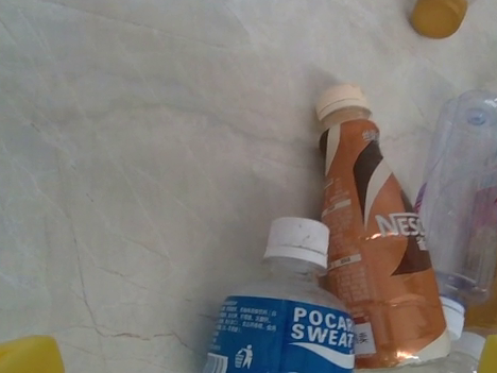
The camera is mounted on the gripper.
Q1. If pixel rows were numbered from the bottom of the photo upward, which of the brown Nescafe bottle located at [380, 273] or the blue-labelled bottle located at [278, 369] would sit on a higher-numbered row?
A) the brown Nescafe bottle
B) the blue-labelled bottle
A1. A)

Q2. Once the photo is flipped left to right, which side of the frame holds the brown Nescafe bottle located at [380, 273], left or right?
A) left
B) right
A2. A)

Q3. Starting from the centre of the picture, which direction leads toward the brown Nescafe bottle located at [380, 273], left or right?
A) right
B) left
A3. A)

